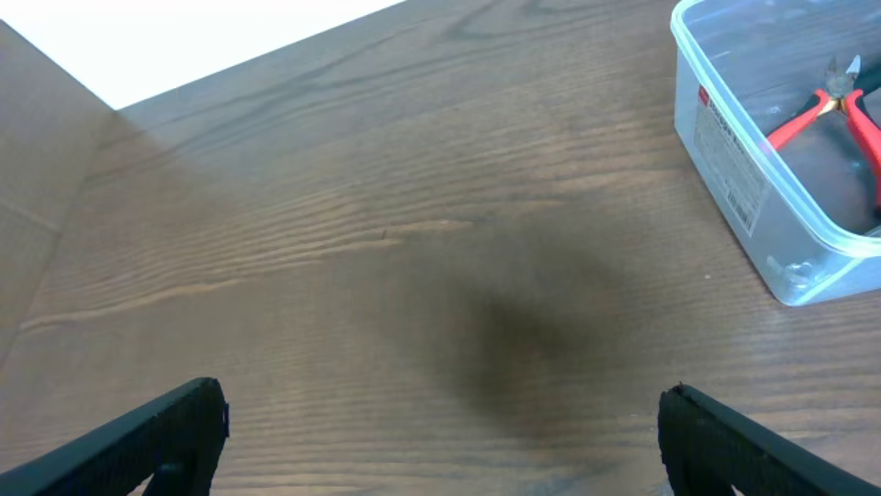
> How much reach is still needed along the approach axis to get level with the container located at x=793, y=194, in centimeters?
Approximately 12 centimeters.
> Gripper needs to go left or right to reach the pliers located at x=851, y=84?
Right.
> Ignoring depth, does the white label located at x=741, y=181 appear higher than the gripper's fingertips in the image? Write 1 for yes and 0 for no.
1.
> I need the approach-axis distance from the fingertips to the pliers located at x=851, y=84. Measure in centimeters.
Approximately 23 centimeters.
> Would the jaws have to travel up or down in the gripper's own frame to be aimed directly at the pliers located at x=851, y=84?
Up.
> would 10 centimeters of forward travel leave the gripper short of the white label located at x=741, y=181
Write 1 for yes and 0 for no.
1
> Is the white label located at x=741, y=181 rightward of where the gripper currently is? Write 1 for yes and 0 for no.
1
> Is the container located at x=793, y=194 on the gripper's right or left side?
Right.
